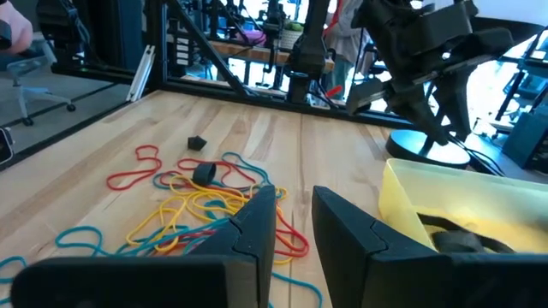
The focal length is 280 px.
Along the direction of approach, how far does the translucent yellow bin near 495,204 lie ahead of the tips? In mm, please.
247 mm
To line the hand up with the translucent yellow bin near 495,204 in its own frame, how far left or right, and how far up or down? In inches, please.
12.0 in to the right, 6.0 in down
